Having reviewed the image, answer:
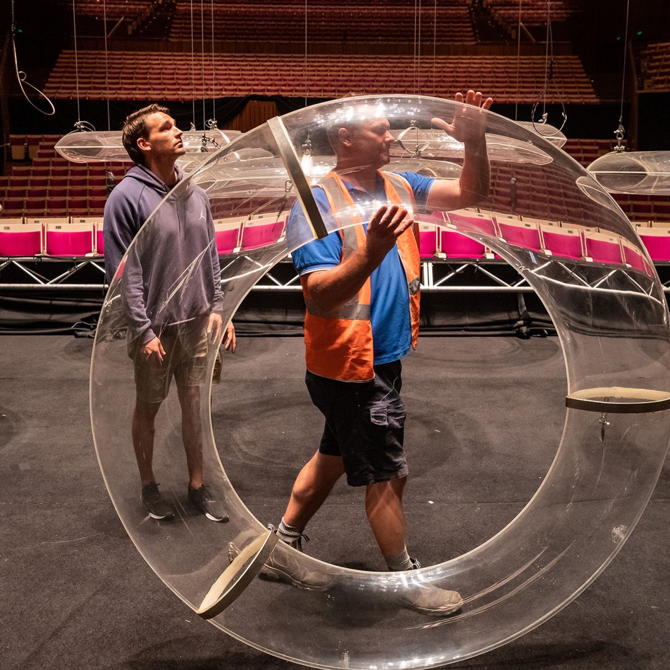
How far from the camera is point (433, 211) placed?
191 centimetres

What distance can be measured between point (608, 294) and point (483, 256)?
17.1 ft

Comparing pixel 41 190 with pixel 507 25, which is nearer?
pixel 41 190

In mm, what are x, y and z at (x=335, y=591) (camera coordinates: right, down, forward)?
(2, 676, 2020)

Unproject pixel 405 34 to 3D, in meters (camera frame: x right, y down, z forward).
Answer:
(1.56, -6.60, 16.74)

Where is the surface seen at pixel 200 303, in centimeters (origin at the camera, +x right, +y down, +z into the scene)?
(-31, -7, 177)

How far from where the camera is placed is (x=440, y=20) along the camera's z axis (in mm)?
17141

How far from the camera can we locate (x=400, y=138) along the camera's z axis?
172 centimetres

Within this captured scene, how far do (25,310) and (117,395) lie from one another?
228 inches

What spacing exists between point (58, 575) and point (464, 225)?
1790 mm

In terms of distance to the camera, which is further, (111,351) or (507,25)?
(507,25)

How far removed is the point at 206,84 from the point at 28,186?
478cm

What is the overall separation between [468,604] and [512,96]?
534 inches

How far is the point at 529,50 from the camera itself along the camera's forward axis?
15.9 m

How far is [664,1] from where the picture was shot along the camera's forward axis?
1482cm

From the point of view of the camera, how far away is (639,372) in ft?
5.96

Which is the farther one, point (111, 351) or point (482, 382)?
point (482, 382)

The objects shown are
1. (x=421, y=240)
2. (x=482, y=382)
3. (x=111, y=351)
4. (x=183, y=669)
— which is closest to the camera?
(x=111, y=351)

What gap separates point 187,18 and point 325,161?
1708 cm

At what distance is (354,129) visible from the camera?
171 cm

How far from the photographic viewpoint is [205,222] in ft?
5.68

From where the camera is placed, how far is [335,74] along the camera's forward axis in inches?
606

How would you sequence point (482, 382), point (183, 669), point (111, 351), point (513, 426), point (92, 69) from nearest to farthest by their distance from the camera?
point (111, 351), point (183, 669), point (513, 426), point (482, 382), point (92, 69)
